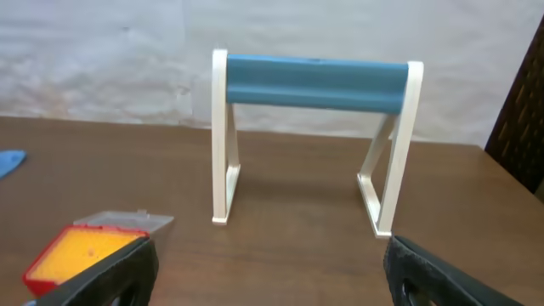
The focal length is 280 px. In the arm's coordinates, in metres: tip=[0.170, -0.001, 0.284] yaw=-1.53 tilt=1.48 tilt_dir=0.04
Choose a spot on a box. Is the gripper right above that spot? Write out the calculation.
Box: pixel (76, 254)
Spot straight below the gripper: below the picture
Offset right in the picture ≈ -0.249 m
Offset up in the picture ≈ 0.159 m
Picture right, in the arm's axes = (cos(yaw), sin(yaw)) = (cos(-1.53), sin(-1.53)) = (0.041, -0.999)
Picture up, in the arm's axes = (-sin(yaw), cos(yaw)) = (0.999, 0.041)
Move = offset right × picture right + offset up × picture up = -0.249 × (0.041, -0.999) + 0.159 × (0.999, 0.041) = (0.149, 0.255) m
Target = tip + move = (0.170, -0.001) + (0.149, 0.255) = (0.319, 0.254) m
Distance to move = √(0.149² + 0.255²) = 0.295 m
Lined up (within 0.02 m)? 0.295 ≥ 0.02, so no
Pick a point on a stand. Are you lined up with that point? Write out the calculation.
Stand: pixel (318, 83)
Spot straight below the gripper: below the picture
Offset right in the picture ≈ 0.067 m
Offset up in the picture ≈ 0.332 m
Picture right, in the arm's axes = (cos(yaw), sin(yaw)) = (cos(-1.53), sin(-1.53)) = (0.041, -0.999)
Picture up, in the arm's axes = (-sin(yaw), cos(yaw)) = (0.999, 0.041)
Move = offset right × picture right + offset up × picture up = 0.067 × (0.041, -0.999) + 0.332 × (0.999, 0.041) = (0.334, -0.053) m
Target = tip + move = (0.170, -0.001) + (0.334, -0.053) = (0.504, -0.054) m
Distance to move = √(0.334² + (-0.053)²) = 0.338 m
Lined up (within 0.02 m)? 0.338 ≥ 0.02, so no
